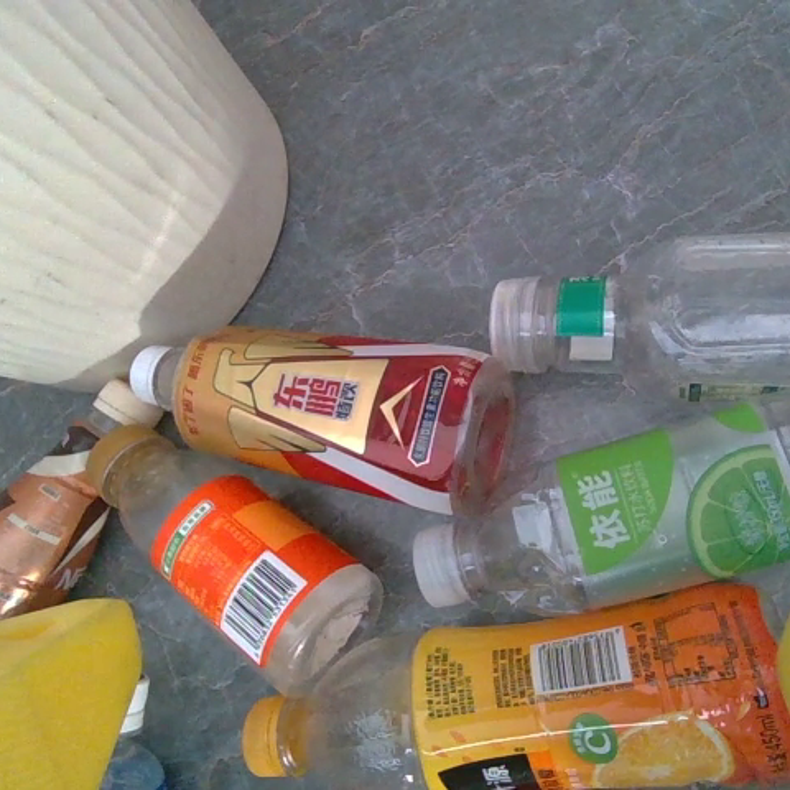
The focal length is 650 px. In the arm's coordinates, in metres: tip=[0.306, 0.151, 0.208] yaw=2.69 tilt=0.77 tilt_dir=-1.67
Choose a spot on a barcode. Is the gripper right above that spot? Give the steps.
Barcode: at (591, 659)
Going straight down, the gripper lands at: (589, 591)
Gap right in the picture ≈ -0.001 m
Gap up in the picture ≈ -0.021 m
Picture right, in the arm's axes = (cos(yaw), sin(yaw)) = (cos(2.69), sin(2.69)) = (-0.900, 0.436)
Picture up, in the arm's axes = (-sin(yaw), cos(yaw)) = (-0.436, -0.900)
Move = gap right · picture right + gap up · picture up = -0.001 · (-0.900, 0.436) + (-0.021) · (-0.436, -0.900) = (0.010, 0.018) m
Goal = tip + move = (0.306, 0.151) + (0.010, 0.018) = (0.316, 0.169) m
Length of the move = √(0.010² + 0.018²) = 0.021 m
Lined up (within 0.02 m)? 0.021 ≥ 0.02, so no
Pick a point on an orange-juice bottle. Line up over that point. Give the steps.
Orange-juice bottle: at (292, 599)
Going straight down, the gripper lands at: (589, 591)
Gap right in the picture ≈ -0.109 m
Gap up in the picture ≈ -0.003 m
Picture right, in the arm's axes = (cos(yaw), sin(yaw)) = (cos(2.69), sin(2.69)) = (-0.900, 0.436)
Picture up, in the arm's axes = (-sin(yaw), cos(yaw)) = (-0.436, -0.900)
Move = gap right · picture right + gap up · picture up = -0.109 · (-0.900, 0.436) + (-0.003) · (-0.436, -0.900) = (0.099, -0.045) m
Goal = tip + move = (0.306, 0.151) + (0.099, -0.045) = (0.405, 0.106) m
Length of the move = √(0.099² + (-0.045)²) = 0.109 m
Lined up before moving (within 0.02 m)? 0.109 ≥ 0.02, so no
